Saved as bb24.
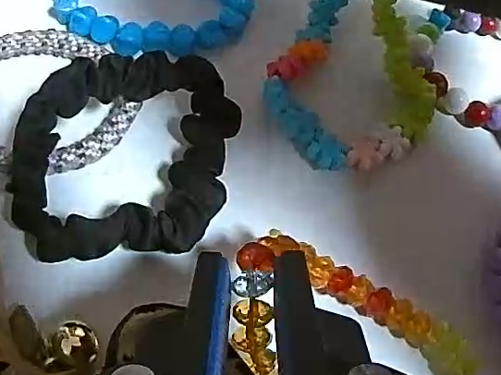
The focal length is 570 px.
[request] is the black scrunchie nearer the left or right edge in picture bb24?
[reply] left
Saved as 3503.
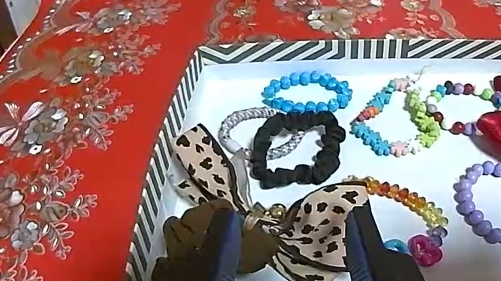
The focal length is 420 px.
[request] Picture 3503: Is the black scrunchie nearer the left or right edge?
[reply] right
